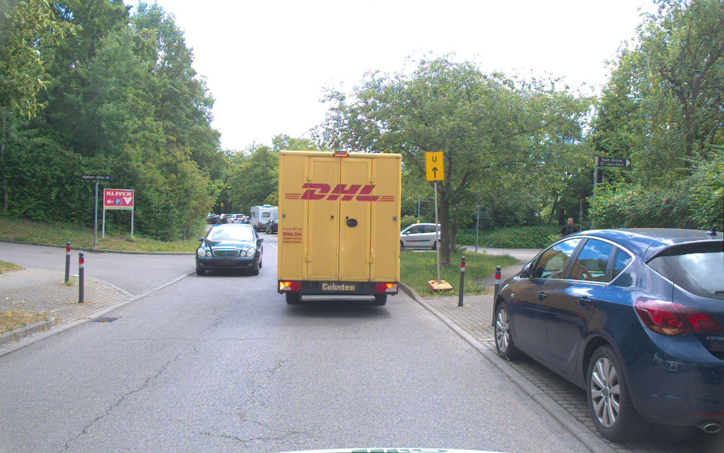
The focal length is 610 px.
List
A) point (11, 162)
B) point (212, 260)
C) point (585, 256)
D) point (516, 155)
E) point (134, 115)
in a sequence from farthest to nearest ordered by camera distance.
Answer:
point (134, 115), point (11, 162), point (212, 260), point (516, 155), point (585, 256)

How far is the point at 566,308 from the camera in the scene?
5.17 metres

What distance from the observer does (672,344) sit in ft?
12.5

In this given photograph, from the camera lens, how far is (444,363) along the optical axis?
682cm

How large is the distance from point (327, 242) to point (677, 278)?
6.61 metres

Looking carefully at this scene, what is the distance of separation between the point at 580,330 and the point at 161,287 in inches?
441

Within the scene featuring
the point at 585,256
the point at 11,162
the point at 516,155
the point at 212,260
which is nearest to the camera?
the point at 585,256

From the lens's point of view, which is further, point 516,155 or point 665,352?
point 516,155

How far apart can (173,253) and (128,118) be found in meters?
6.35

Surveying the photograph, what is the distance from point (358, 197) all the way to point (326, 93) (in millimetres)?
9804

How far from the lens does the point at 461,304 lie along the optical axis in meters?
11.4

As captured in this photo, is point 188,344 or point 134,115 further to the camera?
point 134,115

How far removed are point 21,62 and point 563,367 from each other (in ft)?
22.0

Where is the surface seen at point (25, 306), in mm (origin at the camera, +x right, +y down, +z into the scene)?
(-5564, 1297, 9893)

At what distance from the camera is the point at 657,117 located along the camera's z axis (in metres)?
15.5

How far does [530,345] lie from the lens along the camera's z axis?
626 cm

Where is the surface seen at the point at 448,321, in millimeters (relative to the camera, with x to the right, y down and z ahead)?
(1279, 1481, 9648)

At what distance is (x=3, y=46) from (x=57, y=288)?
7.09 m

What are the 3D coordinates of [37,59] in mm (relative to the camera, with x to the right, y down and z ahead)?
(-3813, -1802, 7036)

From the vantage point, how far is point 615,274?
4.67 m

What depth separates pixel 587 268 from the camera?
17.3 ft

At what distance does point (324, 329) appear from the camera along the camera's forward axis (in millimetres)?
8753

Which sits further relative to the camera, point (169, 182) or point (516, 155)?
point (169, 182)
